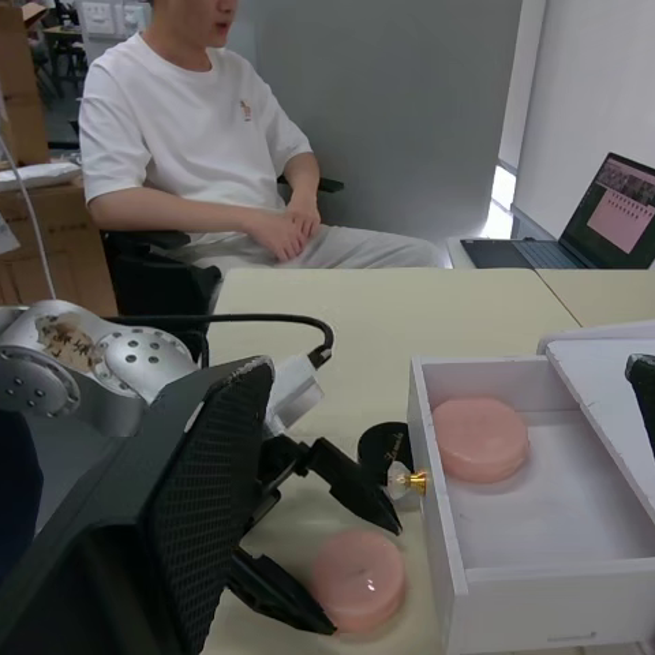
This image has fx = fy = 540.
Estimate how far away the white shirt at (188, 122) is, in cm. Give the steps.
Physical span ~ 44.7 cm
Opposite edges: (81, 117), (296, 127)
Apparent span = sqrt((296 - 81)**2 + (127 - 117)**2) = 215 px
Distance from the camera = focal length * physical span / apparent span = 540 * 44.7 / 215 = 112.3 cm
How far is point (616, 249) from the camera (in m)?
1.078
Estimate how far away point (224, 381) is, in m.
0.077
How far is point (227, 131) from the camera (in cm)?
110.0
